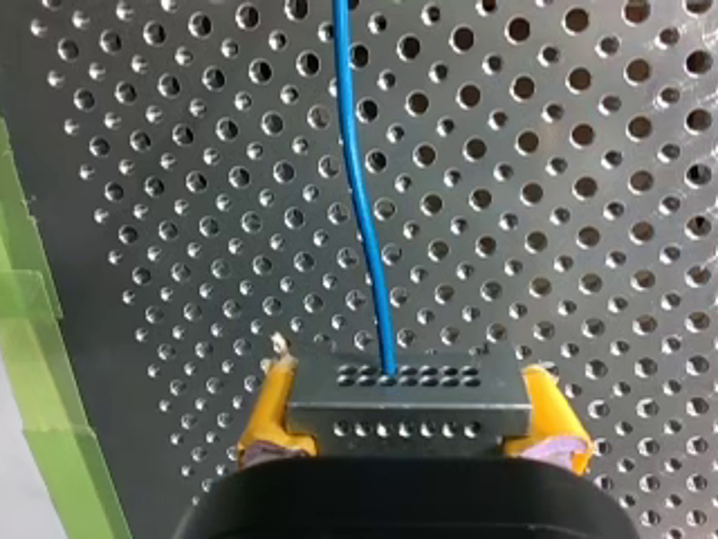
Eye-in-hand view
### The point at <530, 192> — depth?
26.6 cm.

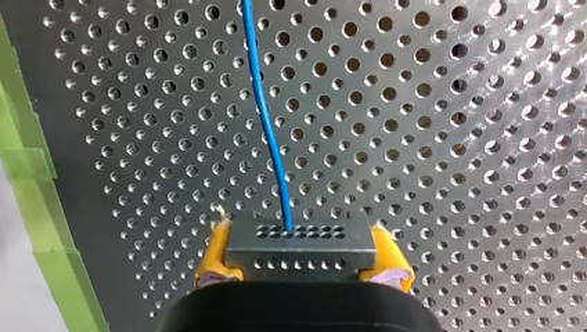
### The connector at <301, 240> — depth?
11.4 cm.

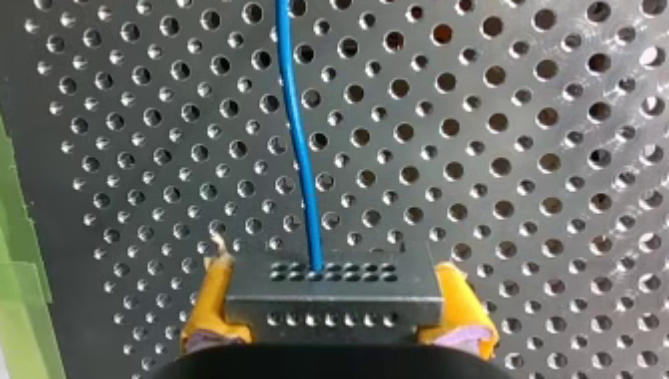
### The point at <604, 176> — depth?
26.0 cm.

